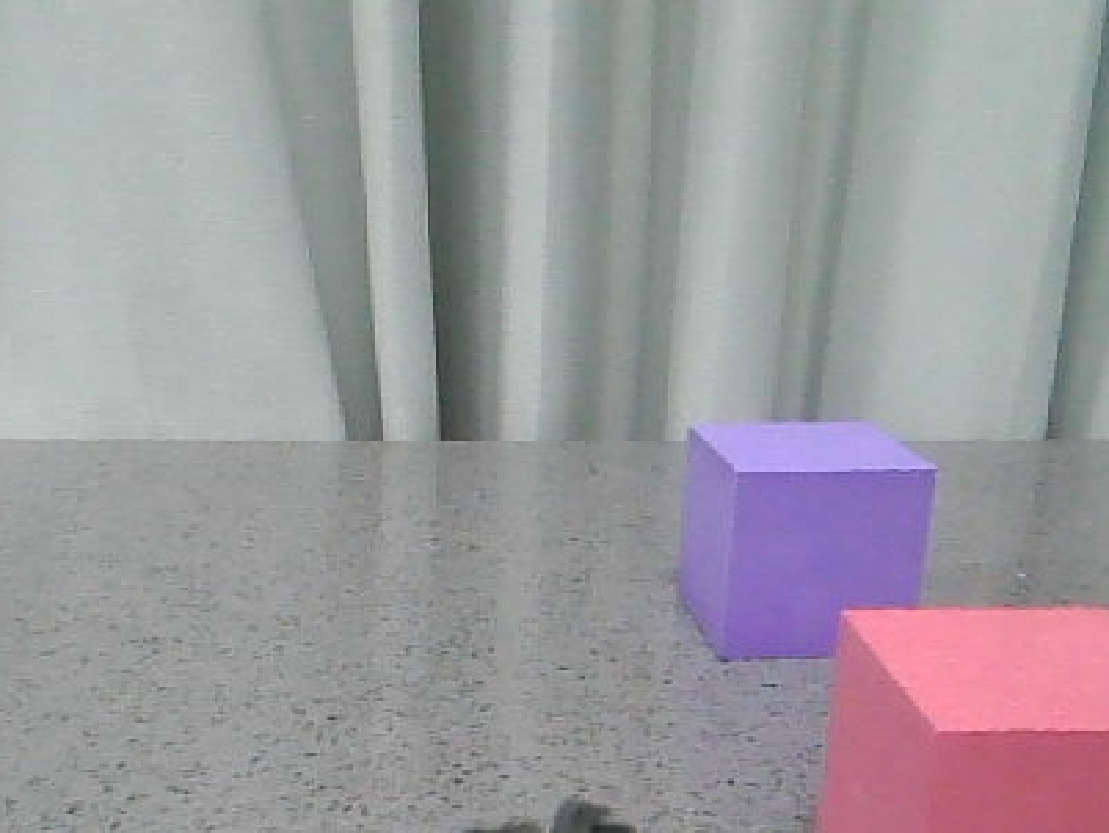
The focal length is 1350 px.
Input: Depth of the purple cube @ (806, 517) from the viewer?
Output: 397 mm from the camera.
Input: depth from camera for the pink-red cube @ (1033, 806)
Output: That's 243 mm.
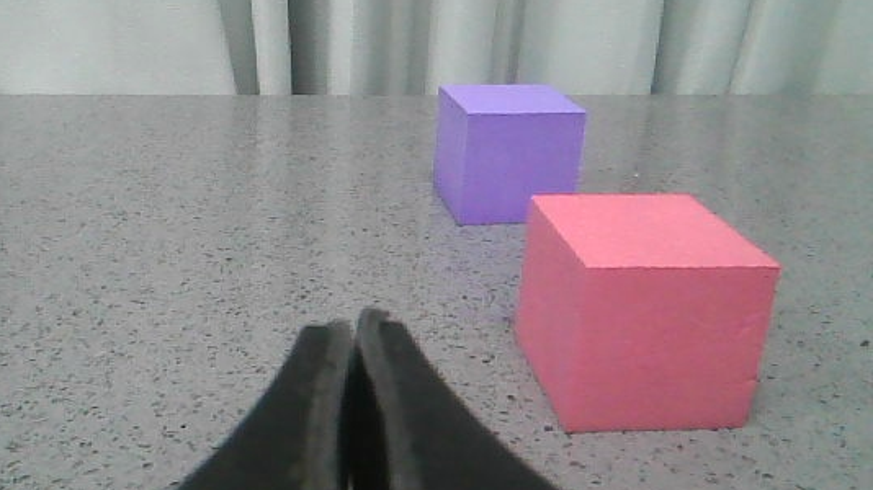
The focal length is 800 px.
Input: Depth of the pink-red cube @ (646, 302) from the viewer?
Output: 242 mm from the camera.
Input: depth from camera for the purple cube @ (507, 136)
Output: That's 397 mm.
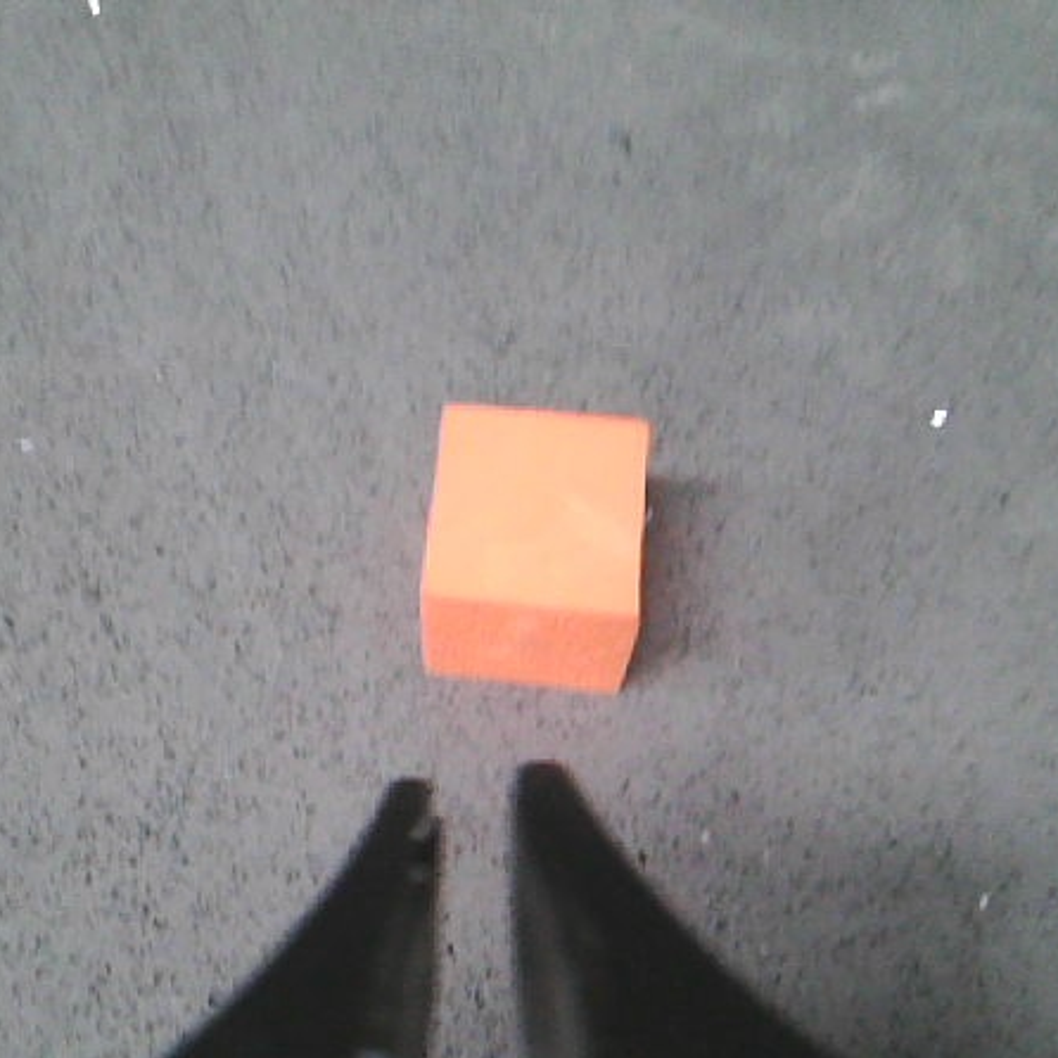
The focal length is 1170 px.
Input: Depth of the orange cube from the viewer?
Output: 320 mm from the camera.
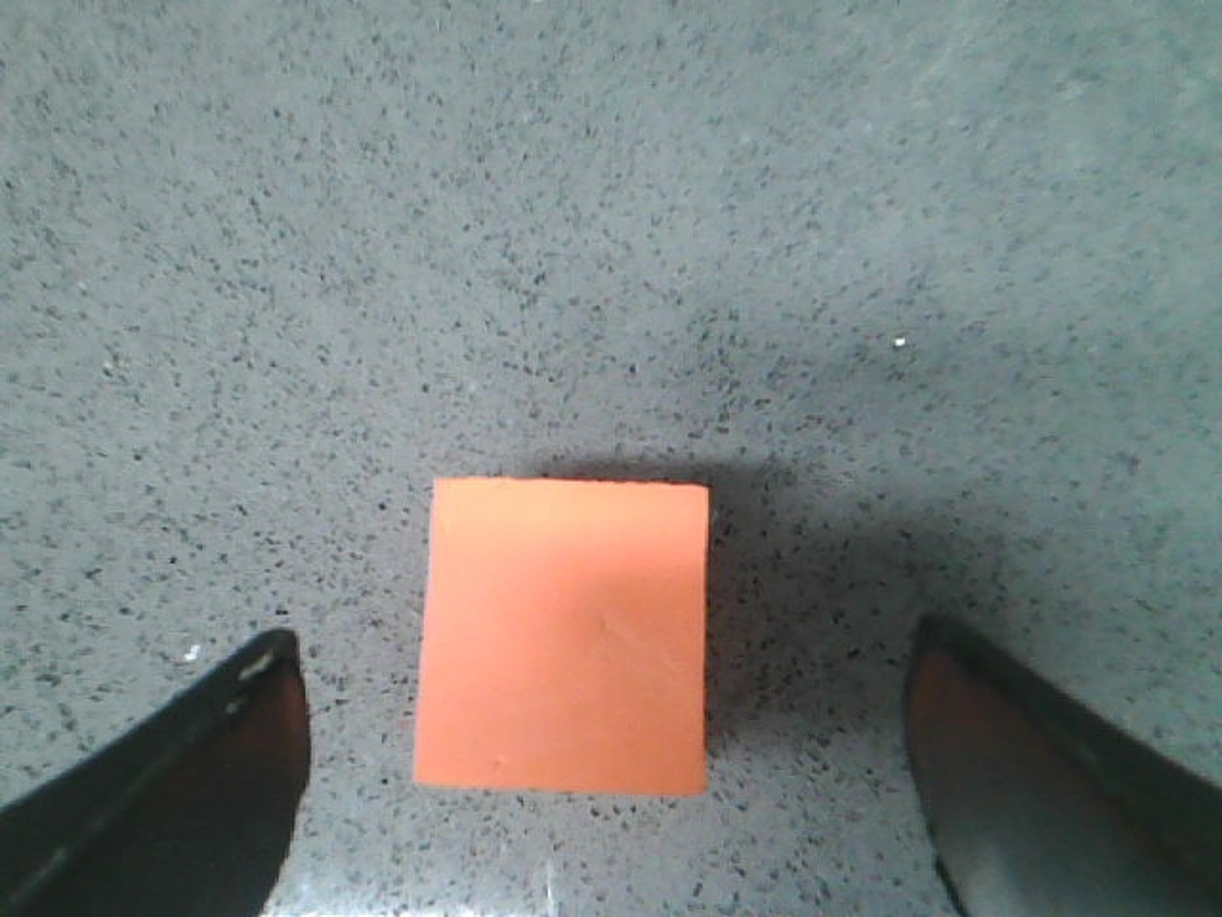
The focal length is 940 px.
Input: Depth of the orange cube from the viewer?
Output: 193 mm from the camera.
